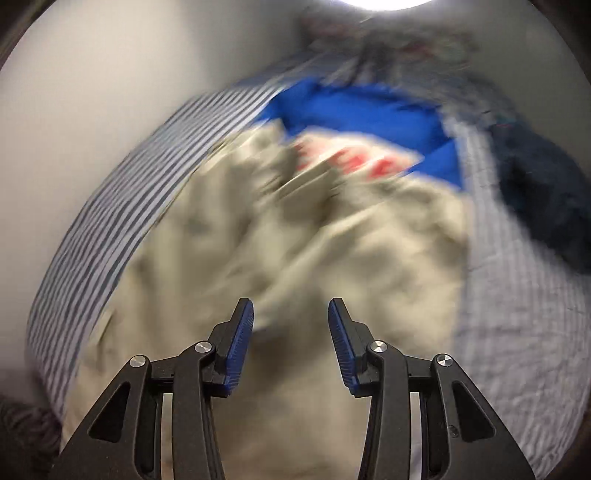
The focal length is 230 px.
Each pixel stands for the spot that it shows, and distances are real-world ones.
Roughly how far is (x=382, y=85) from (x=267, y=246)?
498 millimetres

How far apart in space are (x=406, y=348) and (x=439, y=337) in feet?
0.089

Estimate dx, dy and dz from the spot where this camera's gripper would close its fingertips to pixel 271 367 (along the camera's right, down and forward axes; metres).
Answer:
(-0.013, 0.047, 0.004)

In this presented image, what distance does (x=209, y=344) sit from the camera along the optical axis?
7.4 centimetres

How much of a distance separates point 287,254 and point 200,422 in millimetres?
140

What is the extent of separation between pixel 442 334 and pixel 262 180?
0.199 m

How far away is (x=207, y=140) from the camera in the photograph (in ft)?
1.087

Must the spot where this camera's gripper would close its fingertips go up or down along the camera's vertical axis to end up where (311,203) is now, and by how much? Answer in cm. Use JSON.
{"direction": "up", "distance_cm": 6.9}

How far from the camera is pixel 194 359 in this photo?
65 millimetres

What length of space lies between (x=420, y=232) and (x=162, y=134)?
499mm

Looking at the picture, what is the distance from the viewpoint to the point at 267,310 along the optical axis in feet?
0.484

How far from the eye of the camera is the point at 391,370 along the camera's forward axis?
6.0 cm

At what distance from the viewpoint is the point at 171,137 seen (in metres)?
0.379

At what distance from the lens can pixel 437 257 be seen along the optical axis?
157 mm

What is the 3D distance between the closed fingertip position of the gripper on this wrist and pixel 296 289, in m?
0.025

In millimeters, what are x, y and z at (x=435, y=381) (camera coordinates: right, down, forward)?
(49, 48, 54)

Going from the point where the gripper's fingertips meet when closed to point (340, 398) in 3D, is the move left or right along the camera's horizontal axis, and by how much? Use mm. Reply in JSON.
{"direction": "right", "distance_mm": 30}

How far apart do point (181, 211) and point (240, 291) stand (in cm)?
11.1

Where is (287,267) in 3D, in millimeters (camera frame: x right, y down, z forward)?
(-1, 19, 166)

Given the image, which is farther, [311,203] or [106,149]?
[106,149]

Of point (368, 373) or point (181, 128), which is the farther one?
point (181, 128)

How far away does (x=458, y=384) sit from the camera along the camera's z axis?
0.049m

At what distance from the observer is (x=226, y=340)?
0.258ft

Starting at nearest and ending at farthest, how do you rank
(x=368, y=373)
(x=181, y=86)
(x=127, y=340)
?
(x=368, y=373) < (x=127, y=340) < (x=181, y=86)

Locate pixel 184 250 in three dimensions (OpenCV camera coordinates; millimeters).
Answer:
(-95, 8, 189)

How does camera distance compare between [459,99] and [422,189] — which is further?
[459,99]

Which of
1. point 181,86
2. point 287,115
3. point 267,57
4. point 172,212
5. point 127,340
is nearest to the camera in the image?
point 127,340
